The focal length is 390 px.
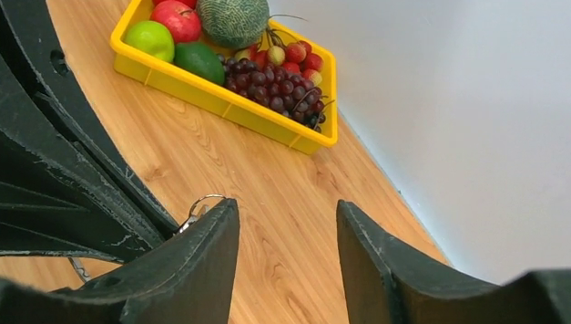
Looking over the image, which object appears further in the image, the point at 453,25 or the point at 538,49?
the point at 453,25

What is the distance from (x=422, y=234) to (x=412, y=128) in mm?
204

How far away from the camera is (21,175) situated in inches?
4.96

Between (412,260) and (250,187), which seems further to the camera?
(250,187)

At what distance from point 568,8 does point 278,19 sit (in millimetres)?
549

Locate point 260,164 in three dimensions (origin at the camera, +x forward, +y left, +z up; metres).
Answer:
(0.622, 0.040, -0.004)

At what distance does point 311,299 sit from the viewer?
0.541m

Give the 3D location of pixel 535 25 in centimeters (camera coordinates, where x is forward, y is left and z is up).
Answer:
(57.3, -37.4, 20.5)

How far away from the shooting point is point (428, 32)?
0.675 m

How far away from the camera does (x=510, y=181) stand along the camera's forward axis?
2.138 ft

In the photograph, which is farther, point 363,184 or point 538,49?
point 363,184

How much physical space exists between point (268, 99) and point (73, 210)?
49.0 centimetres

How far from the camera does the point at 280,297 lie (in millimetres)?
519

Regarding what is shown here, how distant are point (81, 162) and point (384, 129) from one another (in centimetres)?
71.1

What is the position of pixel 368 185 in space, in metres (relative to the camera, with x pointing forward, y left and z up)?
(0.736, -0.157, -0.045)

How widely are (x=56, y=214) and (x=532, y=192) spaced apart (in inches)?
27.45

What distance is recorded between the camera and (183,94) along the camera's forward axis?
0.593 meters

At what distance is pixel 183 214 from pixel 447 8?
0.536m

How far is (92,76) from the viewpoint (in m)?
0.548

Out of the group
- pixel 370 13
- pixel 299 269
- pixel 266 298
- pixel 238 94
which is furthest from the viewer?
pixel 370 13

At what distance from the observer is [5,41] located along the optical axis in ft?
0.363

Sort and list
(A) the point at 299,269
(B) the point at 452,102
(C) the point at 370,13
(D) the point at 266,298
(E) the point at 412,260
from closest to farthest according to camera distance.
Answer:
1. (E) the point at 412,260
2. (D) the point at 266,298
3. (A) the point at 299,269
4. (B) the point at 452,102
5. (C) the point at 370,13

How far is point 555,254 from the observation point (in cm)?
63.5
